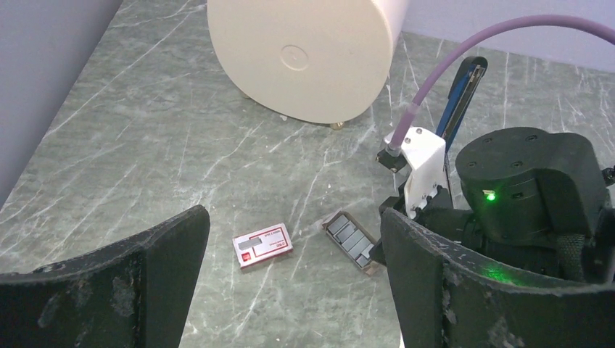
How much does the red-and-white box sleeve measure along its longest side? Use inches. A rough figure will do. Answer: close to 3 inches
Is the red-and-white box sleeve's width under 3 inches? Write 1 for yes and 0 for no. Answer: 1
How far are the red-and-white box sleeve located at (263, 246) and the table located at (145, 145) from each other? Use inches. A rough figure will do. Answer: They're about 9 inches apart.
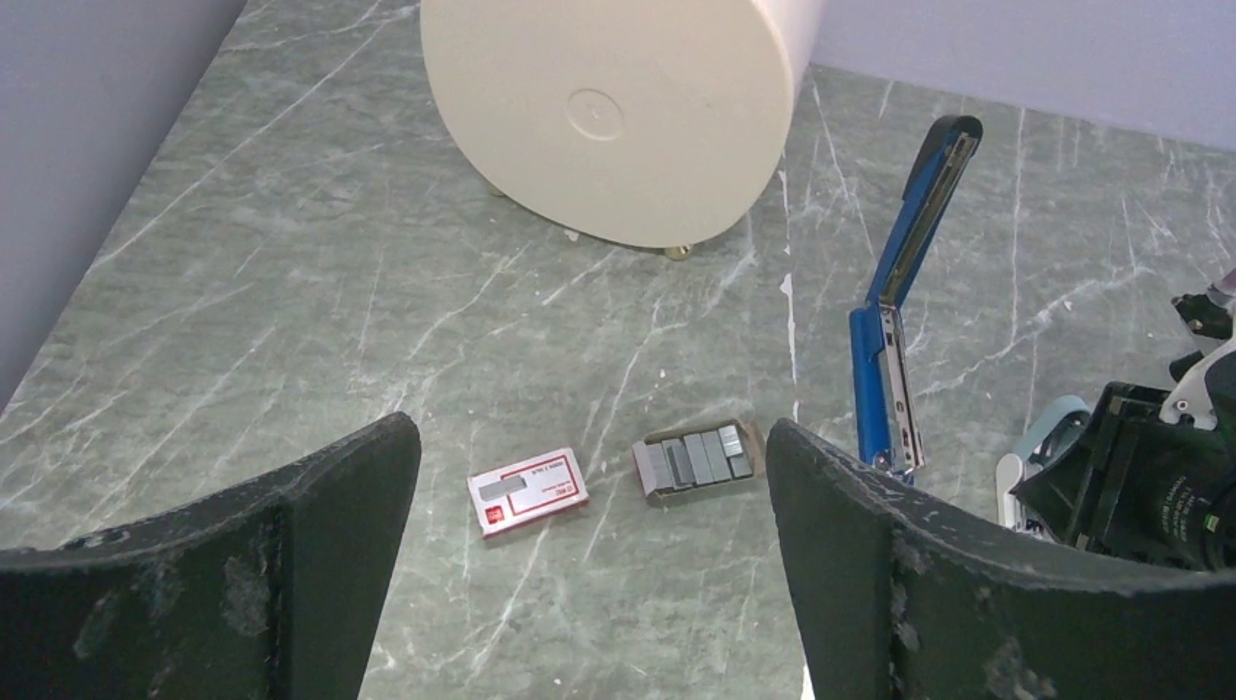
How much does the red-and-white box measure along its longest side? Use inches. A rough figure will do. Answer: close to 3 inches
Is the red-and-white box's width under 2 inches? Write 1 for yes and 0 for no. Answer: 1
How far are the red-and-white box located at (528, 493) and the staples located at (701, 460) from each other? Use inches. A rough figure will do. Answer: They're about 5 inches apart.
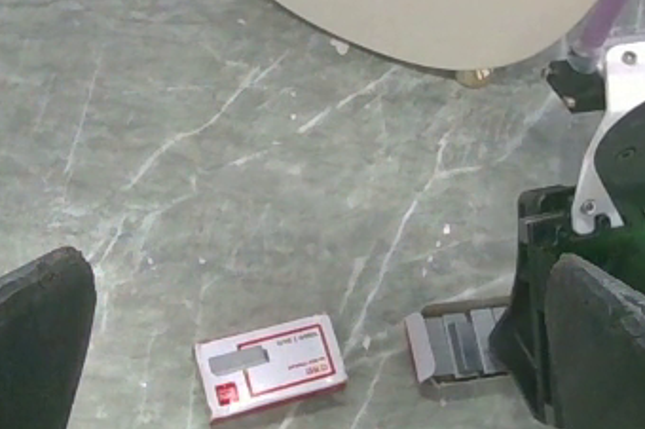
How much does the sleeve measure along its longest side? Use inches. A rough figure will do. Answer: close to 3 inches
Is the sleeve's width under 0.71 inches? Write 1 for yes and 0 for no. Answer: 0
